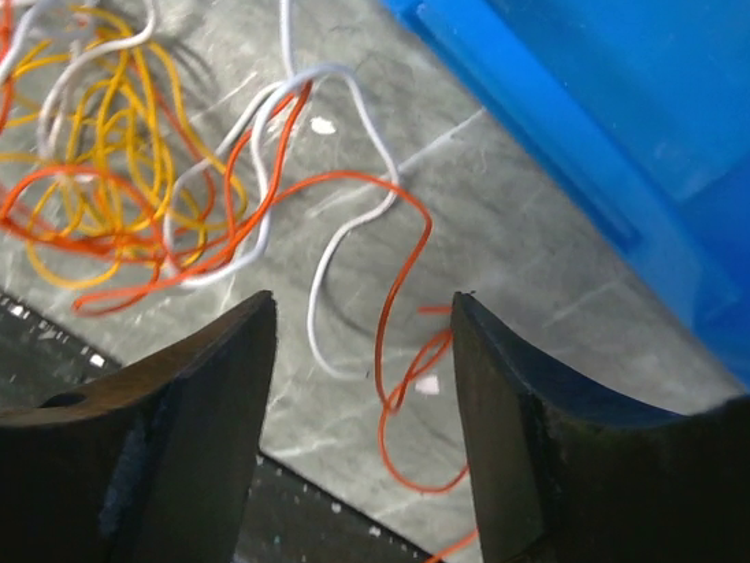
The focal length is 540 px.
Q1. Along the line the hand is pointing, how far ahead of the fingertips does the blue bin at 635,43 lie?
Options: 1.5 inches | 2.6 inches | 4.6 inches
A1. 2.6 inches

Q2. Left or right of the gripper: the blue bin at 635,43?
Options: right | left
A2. right

